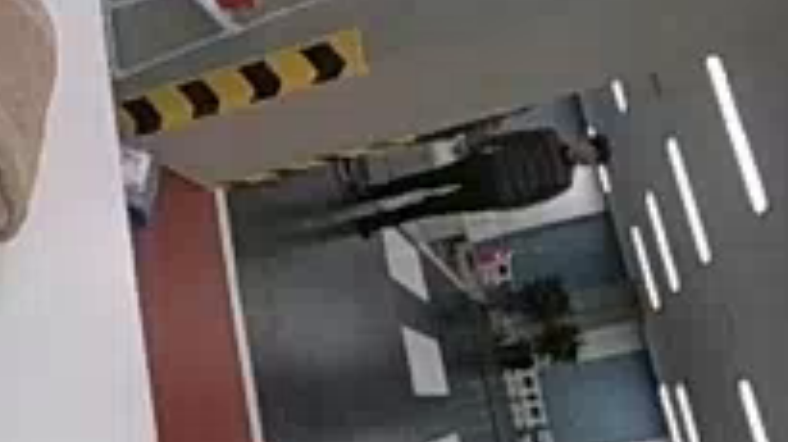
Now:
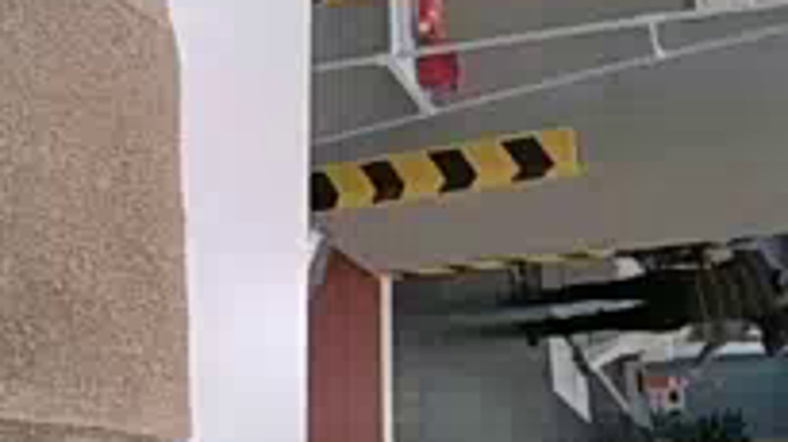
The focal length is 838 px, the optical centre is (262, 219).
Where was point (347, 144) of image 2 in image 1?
[161, 68]
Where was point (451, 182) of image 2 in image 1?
[260, 92]
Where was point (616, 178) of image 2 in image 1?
[401, 71]
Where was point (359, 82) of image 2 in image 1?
[163, 10]
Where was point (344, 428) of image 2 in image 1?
[199, 331]
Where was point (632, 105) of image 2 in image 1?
[404, 6]
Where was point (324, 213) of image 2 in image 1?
[151, 135]
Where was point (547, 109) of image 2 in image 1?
[333, 17]
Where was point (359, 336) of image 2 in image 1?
[201, 247]
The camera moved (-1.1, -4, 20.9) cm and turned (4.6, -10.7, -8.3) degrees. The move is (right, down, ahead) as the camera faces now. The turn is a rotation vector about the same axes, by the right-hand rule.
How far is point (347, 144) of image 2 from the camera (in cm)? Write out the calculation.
In image 1: (161, 68)
Lens distortion: small
Without the rotation = (161, 68) rotated by (-4.6, 10.7, 8.3) degrees = (336, 135)
Disparity in x = 336 − 347 = -11 px
Pixels from centre = 336 − 262 = 74 px
Depth = (focal length × move right − pixels from centre × move ahead) ÷ disparity = (838 × (-1.1) − 74 × 20.9) ÷ (-11) = (-921.8 − 1546.6) ÷ (-11) = -2468.4 ÷ (-11) = 224.4 cm
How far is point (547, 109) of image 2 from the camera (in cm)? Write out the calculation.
In image 1: (333, 17)
Lens distortion: small
Without the rotation = (333, 17) rotated by (-4.6, 10.7, 8.3) degrees = (517, 105)
Disparity in x = 517 − 547 = -30 px
Pixels from centre = 517 − 262 = 255 px
Depth = (focal length × move right − pixels from centre × move ahead) ÷ disparity = (838 × (-1.1) − 255 × 20.9) ÷ (-30) = (-921.8 − 5329.5) ÷ (-30) = -6251.3 ÷ (-30) = 208.4 cm
